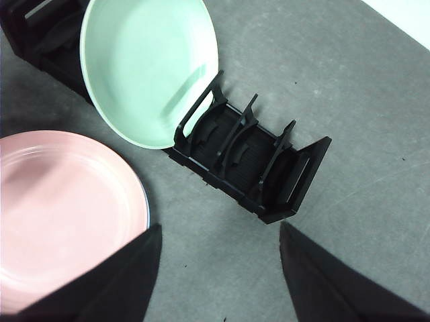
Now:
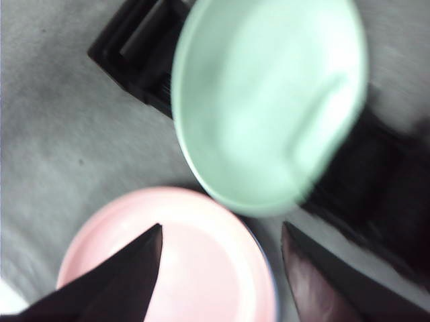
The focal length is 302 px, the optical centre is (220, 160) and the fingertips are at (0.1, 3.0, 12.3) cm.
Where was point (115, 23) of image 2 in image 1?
out of view
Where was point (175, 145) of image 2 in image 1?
[65, 106]
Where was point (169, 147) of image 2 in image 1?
[60, 107]
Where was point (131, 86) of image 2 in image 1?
[28, 49]
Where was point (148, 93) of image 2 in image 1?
[46, 58]
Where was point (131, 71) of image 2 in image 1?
[31, 35]
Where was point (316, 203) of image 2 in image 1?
[183, 153]
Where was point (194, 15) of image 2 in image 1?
out of view
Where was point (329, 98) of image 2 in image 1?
[193, 81]
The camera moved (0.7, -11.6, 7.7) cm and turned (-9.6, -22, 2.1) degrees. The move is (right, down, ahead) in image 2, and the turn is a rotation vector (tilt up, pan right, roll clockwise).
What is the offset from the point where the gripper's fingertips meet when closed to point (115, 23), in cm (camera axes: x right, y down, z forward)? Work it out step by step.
Match in image 1: out of view, so can't triangulate
Depth by eye ~ 28.5 cm
Right of the camera ~ -9.8 cm
Down from the camera ~ -12.8 cm
From the fingertips = (right, down, depth) - fingertips = (-9.8, -12.8, 28.5) - (0.1, 3.0, 12.3) = (-9.9, -15.8, 16.2) cm
Between the fingers? no
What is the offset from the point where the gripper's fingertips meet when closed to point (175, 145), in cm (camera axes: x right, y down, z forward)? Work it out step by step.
Match in image 1: (65, 106)
Lens distortion: small
With the camera's turn undone = (65, 106) rotated by (9.6, 22, -2.1) degrees = (187, 64)
Shift in y = 64 - 145 = -81 px
Pixels from centre = 64 - 160 = -96 px
Depth = (focal length * move down - pixels from centre * move ahead) / shift = (302 * (-11.6) - (-96) * 7.7) / (-81) = (-3503.2 - (-739.2)) / (-81) = -2764 / (-81) = 34.1 cm
Right of the camera = (x - centre x) * depth / focal length = (175 - 220) * 34.1 / 302 = -5.1 cm
Down from the camera = (y - centre y) * depth / focal length = (145 - 160) * 34.1 / 302 = -1.7 cm
From the fingertips = (right, down, depth) - fingertips = (-5.1, -1.7, 34.1) - (0.1, 3.0, 12.3) = (-5.2, -4.7, 21.8) cm
Between the fingers? no
